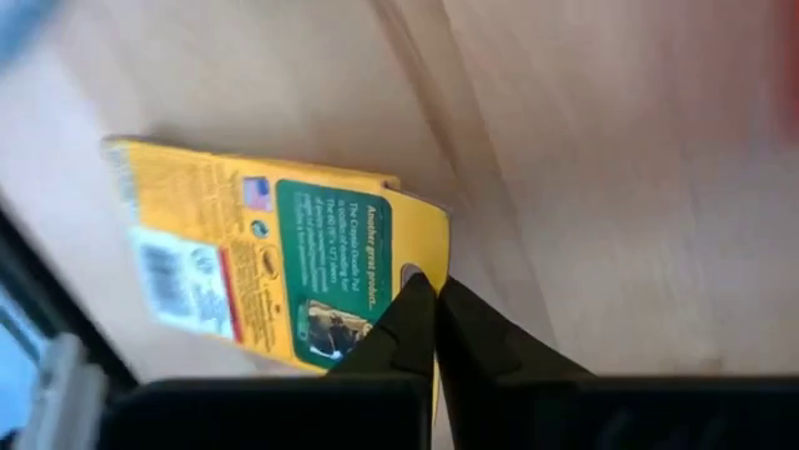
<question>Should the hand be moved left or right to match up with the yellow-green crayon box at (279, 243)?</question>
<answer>left</answer>
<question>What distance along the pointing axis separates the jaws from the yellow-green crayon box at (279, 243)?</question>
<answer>2.5 centimeters</answer>
